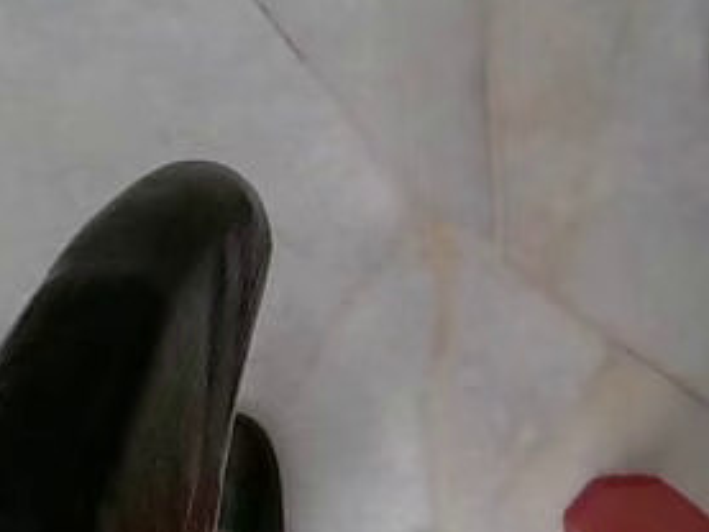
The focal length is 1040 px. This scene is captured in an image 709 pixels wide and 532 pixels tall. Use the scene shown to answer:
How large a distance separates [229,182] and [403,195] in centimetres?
53.9

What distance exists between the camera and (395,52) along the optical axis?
2.076 ft

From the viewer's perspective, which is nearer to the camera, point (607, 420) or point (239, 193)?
point (239, 193)

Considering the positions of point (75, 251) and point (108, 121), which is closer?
point (75, 251)

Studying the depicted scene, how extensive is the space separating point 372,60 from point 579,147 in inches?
5.50

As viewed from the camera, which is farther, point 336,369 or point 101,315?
point 336,369

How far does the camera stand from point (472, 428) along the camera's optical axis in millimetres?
640

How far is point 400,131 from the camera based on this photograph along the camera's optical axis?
2.082 ft

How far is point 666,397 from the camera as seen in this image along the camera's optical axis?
2.084ft

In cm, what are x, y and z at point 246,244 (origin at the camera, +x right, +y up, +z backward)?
(-1.0, 0.2, -9.8)

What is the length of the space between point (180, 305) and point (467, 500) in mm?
587

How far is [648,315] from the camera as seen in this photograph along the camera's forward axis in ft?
2.080

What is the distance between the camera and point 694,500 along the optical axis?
0.636 meters

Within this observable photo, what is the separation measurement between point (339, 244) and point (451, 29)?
151 mm

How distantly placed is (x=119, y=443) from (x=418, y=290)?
575mm

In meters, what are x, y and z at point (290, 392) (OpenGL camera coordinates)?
(-0.039, -0.076, -0.642)

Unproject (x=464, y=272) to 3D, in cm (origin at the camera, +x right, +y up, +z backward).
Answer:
(6.8, -0.3, -63.6)

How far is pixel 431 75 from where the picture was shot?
63.3 cm

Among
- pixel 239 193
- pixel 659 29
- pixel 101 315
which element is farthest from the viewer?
pixel 659 29

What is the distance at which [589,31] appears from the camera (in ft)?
2.066

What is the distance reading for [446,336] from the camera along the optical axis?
638 millimetres

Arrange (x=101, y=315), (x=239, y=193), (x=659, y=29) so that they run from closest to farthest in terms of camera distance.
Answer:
(x=101, y=315), (x=239, y=193), (x=659, y=29)
